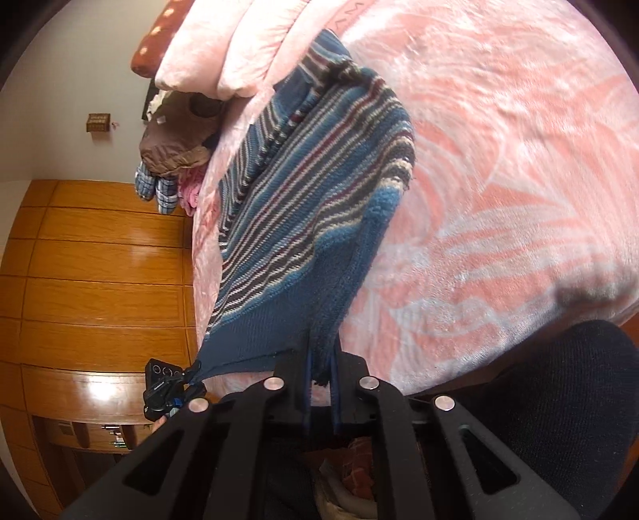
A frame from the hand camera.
deeper object, the pink blanket located at (499, 180) vs the point at (191, 224) = point at (191, 224)
the point at (471, 228) depth from viewpoint (cm) = 14
closer one (the point at (166, 241), the point at (447, 267)) = point at (447, 267)
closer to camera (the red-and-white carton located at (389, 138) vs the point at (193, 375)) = not in this picture
